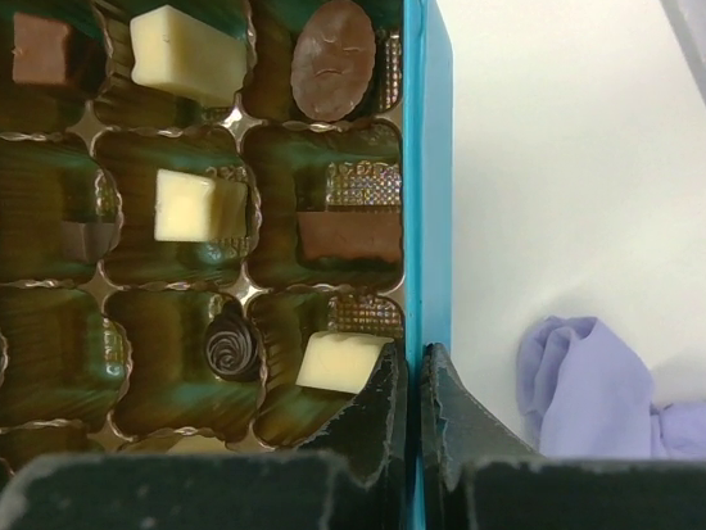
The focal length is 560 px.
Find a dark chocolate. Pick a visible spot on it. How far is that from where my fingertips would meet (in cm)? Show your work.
Where the fingertips would meet: at (416, 354), depth ≈ 15.0 cm
Dark chocolate: at (230, 334), depth ≈ 17.6 cm
Forward = object depth - fingertip depth = 17.6 - 15.0 = 2.6 cm
Right of the fingertips ≈ -5.9 cm
Down from the fingertips ≈ -0.3 cm
Straight-line distance = √(forward² + right² + down²) = √(2.6² + (-5.9)² + (-0.3)²) = 6.5 cm
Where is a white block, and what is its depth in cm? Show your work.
Position in the image: (188, 55)
Edge pixels: (173, 93), (197, 21)
Apparent size = √((197 - 173)² + (93 - 21)²) = 76 px
True size ≈ 2.2 cm
Distance = focal length × true size / apparent size = 560 × 2.2 / 76 = 16.2 cm
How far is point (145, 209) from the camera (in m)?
0.181
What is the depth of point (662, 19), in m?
0.397
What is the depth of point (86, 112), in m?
0.173
